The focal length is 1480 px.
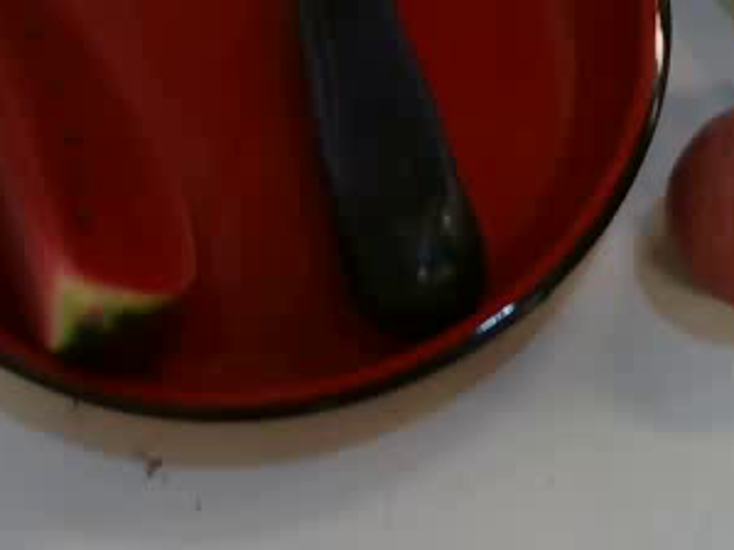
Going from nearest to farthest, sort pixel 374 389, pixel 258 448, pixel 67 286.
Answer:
pixel 67 286, pixel 374 389, pixel 258 448

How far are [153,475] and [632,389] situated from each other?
13.9 cm

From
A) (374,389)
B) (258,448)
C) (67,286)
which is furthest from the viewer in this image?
(258,448)

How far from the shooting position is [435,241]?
40.6 centimetres

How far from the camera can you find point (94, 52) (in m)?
0.450

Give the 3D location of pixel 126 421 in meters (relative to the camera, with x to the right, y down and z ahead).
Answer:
(-0.069, 0.043, 0.436)

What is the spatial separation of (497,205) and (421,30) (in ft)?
0.222

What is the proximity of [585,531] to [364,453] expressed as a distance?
0.067 metres

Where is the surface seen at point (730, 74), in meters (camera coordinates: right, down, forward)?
(0.113, -0.063, 0.462)

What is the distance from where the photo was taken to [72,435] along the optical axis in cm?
43.6

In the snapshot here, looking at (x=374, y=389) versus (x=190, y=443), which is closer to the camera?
(x=374, y=389)

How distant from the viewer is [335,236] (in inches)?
17.68

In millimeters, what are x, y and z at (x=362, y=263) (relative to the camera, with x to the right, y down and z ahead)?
(-1, -3, 412)

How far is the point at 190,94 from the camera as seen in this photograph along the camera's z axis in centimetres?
47.8

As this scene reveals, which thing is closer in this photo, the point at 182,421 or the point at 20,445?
the point at 182,421

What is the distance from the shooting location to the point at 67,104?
41.4 cm

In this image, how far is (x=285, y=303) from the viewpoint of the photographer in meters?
0.441

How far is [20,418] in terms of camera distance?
44.1 centimetres

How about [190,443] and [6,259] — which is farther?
[190,443]

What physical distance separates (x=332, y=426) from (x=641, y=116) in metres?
0.125

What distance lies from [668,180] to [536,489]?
4.19 inches

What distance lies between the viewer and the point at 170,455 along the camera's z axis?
0.430 m

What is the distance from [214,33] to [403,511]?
171 mm
